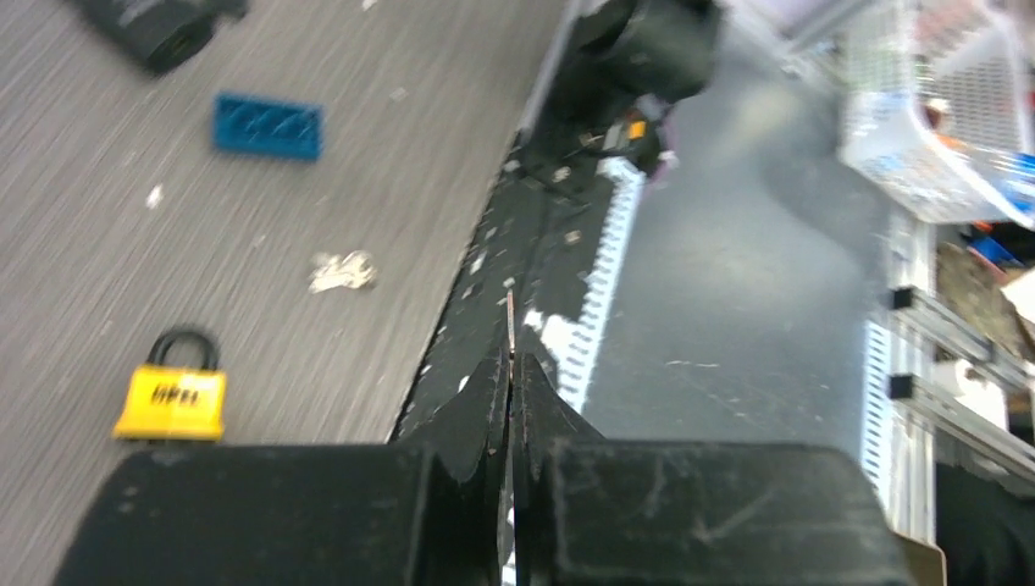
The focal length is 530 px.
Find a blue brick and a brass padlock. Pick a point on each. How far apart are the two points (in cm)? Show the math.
Blue brick: at (264, 127), depth ≈ 34.4 cm
Brass padlock: at (173, 397), depth ≈ 27.6 cm
Difference in the image plane ≈ 16.5 cm
Depth difference = 34.4 - 27.6 = 6.8 cm
Distance = √(difference in the image plane² + depth difference²) = √(16.5² + 6.8²) = 17.8 cm
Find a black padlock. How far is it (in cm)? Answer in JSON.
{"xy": [160, 29], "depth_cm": 31.8}
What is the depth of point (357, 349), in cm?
35.0
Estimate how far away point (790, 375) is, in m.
0.526
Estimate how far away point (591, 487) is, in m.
0.033
